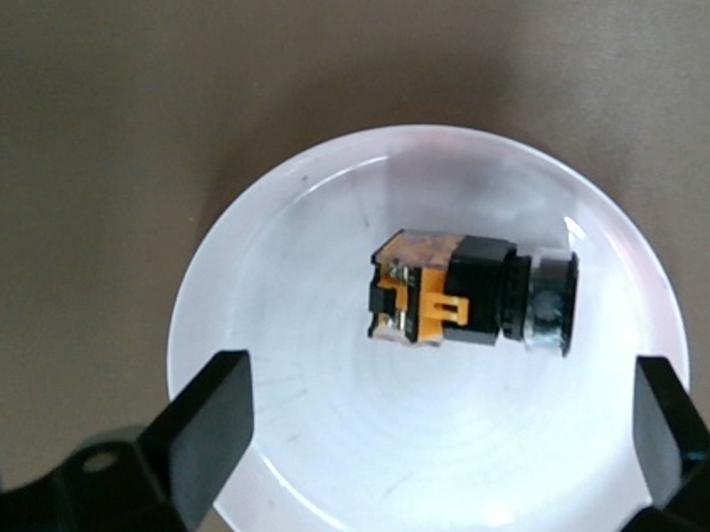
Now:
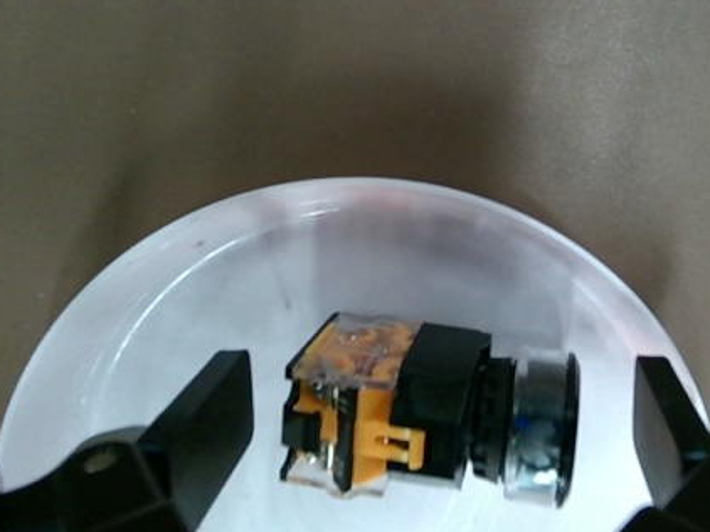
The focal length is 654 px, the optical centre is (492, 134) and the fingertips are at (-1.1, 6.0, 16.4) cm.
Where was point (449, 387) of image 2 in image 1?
[484, 269]
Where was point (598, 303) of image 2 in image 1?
[595, 219]
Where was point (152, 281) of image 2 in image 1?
[270, 208]
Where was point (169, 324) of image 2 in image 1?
[283, 239]
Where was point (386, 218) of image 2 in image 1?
[437, 158]
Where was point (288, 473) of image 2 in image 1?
[373, 332]
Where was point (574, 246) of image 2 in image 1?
[576, 174]
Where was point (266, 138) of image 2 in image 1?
[348, 102]
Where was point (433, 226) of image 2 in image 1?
[472, 163]
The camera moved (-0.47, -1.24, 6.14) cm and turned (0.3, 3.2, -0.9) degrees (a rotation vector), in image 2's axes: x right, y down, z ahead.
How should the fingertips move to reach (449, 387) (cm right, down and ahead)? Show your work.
In image 1: (484, 269)
Lens distortion: small
Corrected for the turn = (484, 269) rotated by (-0.3, -3.2, 0.9) degrees = (445, 272)
Disparity in y = 272 - 387 = -115 px
Pixels from centre = 272 - 134 = 138 px
Depth = (focal length * move down - pixels from centre * move ahead) / disparity = (654 * (-1.24) - 138 * 6.14) / (-115) = (-810.96 - 847.32) / (-115) = -1658.28 / (-115) = 14.4 cm
Right of the camera = (x - centre x) * depth / focal length = (449 - 492) * 14.4 / 654 = -0.9 cm
Down from the camera = (y - centre y) * depth / focal length = (387 - 134) * 14.4 / 654 = 5.6 cm
Offset = (right, down, depth) - fingertips = (-0.9, 5.6, 14.4) - (-1.1, 6.0, 16.4) = (0.2, -0.4, -2.0) cm
Would closing now pinch that exact spot? yes
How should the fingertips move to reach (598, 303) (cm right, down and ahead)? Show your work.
In image 1: (595, 219)
Lens distortion: small
Corrected for the turn = (595, 219) rotated by (-0.3, -3.2, 0.9) degrees = (557, 223)
Disparity in y = 223 - 303 = -80 px
Pixels from centre = 223 - 134 = 89 px
Depth = (focal length * move down - pixels from centre * move ahead) / disparity = (654 * (-1.24) - 89 * 6.14) / (-80) = (-810.96 - 546.46) / (-80) = -1357.42 / (-80) = 17.0 cm
Right of the camera = (x - centre x) * depth / focal length = (598 - 492) * 17.0 / 654 = 2.8 cm
Down from the camera = (y - centre y) * depth / focal length = (303 - 134) * 17.0 / 654 = 4.4 cm
Offset = (right, down, depth) - fingertips = (2.8, 4.4, 17.0) - (-1.1, 6.0, 16.4) = (3.9, -1.6, 0.6) cm
Would closing now pinch that exact spot? maybe
